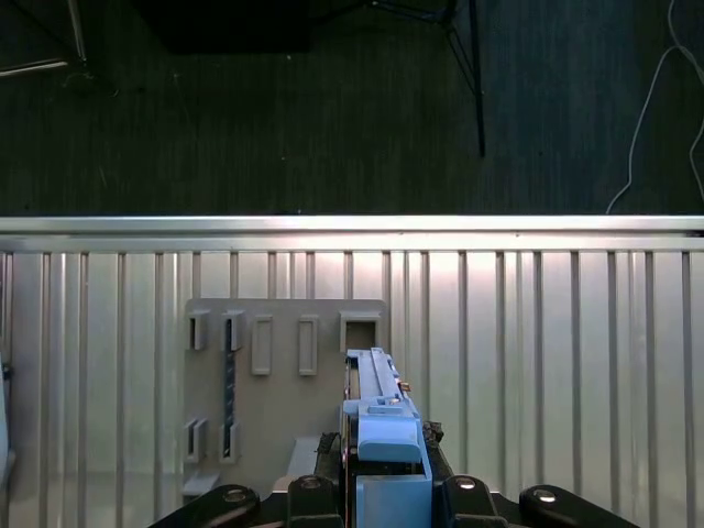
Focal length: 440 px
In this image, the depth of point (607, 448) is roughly 449mm.
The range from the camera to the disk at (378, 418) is 135mm.
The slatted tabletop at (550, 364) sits 452mm from the camera.
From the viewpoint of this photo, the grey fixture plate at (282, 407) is 439mm away.
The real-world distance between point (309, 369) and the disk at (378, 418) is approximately 308mm.
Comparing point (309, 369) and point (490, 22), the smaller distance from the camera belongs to point (309, 369).
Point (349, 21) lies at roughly 1294mm from the camera.
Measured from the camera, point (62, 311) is 451mm away.
